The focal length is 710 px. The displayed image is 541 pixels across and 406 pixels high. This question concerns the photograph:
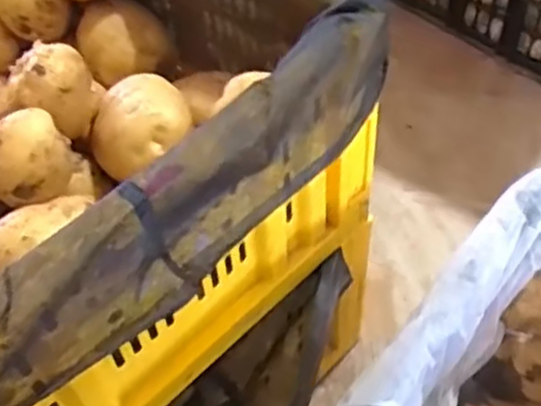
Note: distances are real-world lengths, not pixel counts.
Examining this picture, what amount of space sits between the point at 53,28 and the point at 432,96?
58.9 cm

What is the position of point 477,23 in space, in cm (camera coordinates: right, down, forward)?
(31.6, -27.4, 109.1)

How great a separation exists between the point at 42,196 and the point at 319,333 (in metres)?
0.229

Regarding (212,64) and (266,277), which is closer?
(266,277)

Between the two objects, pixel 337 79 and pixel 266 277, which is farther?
pixel 266 277

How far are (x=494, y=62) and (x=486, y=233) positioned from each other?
2.011 ft

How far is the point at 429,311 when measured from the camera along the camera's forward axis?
0.493 m

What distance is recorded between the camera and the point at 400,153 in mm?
969

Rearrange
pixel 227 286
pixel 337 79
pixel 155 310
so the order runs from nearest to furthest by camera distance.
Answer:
pixel 155 310, pixel 337 79, pixel 227 286

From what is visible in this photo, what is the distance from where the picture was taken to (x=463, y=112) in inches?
39.95

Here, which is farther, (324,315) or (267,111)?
(324,315)

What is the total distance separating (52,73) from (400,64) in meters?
0.686

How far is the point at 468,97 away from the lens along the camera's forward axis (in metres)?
1.029

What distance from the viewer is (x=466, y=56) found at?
3.562 feet

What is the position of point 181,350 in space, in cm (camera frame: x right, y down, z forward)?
(-6.6, 11.0, 52.8)

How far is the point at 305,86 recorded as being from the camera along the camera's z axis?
44.0 cm

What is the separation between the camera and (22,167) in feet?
1.519

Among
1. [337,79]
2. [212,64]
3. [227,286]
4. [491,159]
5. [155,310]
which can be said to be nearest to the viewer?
[155,310]

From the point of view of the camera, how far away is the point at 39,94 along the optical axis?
0.498 meters

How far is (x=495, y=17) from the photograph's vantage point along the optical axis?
106.0cm

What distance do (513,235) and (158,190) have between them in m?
0.285

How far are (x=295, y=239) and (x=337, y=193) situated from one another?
2.01 inches

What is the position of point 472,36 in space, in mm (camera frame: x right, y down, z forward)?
(316, -259, 1114)
